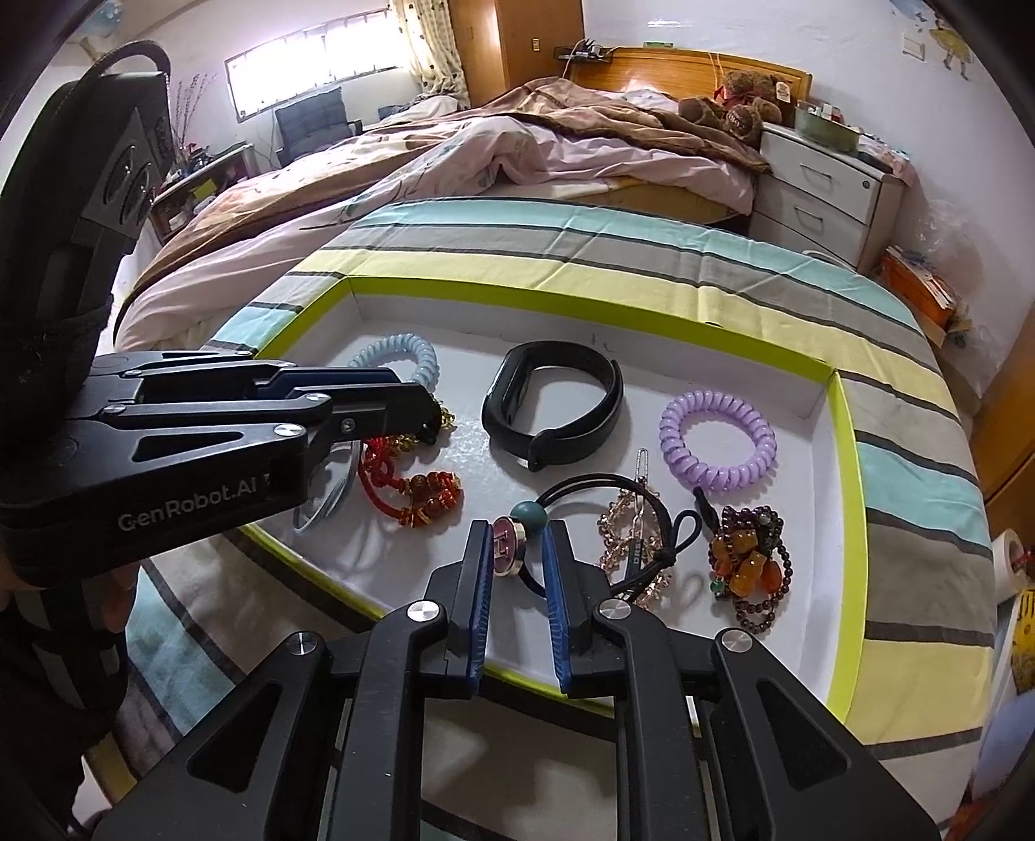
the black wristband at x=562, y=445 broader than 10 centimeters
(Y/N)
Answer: N
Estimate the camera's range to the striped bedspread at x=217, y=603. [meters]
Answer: 0.129 meters
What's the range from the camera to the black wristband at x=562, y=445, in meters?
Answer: 0.146 meters
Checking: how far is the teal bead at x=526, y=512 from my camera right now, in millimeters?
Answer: 131 millimeters
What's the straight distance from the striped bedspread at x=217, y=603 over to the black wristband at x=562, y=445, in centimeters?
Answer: 16.7 centimeters
